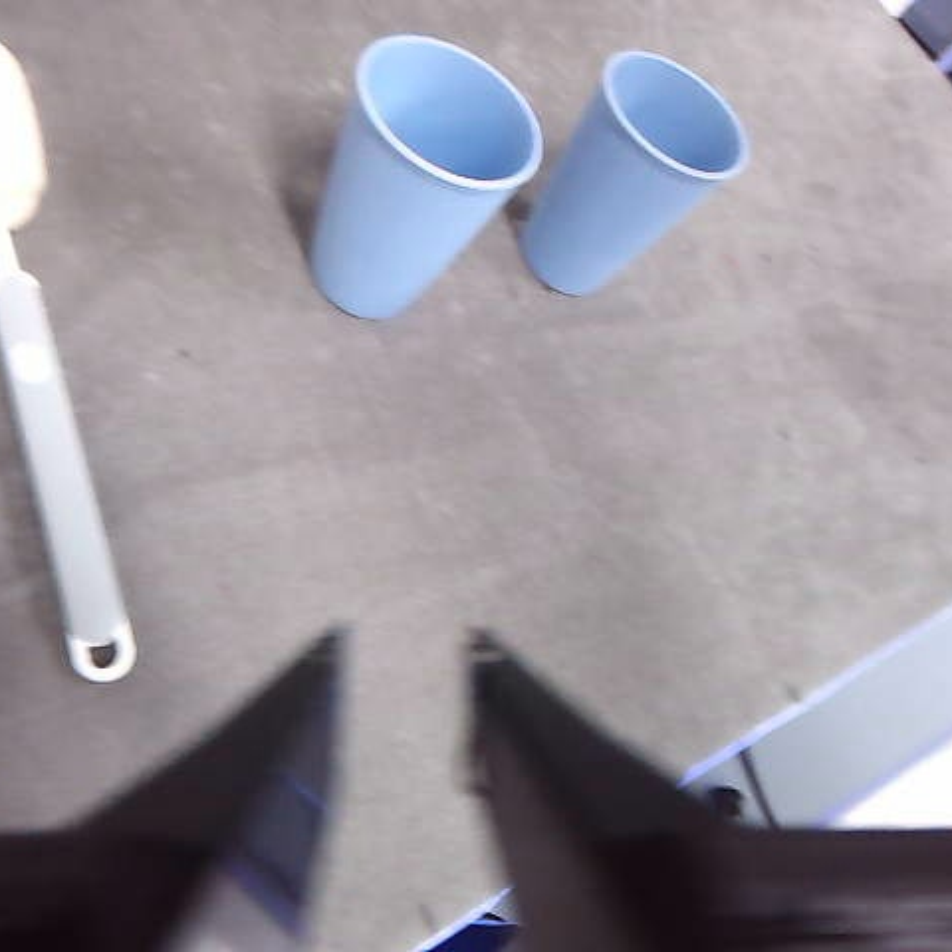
<question>what's the side-to-side gap from the fingers to the brush at <16, 328>
(in millimeters)</question>
<answer>152 millimeters to the left</answer>
<question>What is the projected distance from the fingertips to the brush at <16, 328> along the approach direction? (in millimeters)</question>
<answer>245 millimeters</answer>
